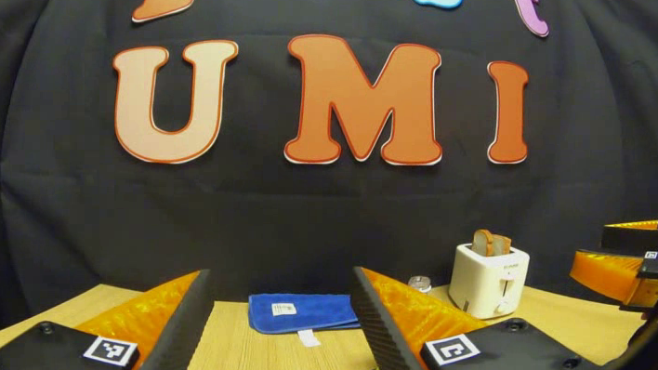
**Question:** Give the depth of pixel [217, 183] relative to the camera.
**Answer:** 24.3 inches

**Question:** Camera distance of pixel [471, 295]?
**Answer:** 21.7 inches

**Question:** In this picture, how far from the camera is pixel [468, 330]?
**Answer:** 3.6 inches

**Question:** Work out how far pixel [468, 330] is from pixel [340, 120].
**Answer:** 23.1 inches

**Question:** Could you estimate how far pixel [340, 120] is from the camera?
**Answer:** 24.9 inches

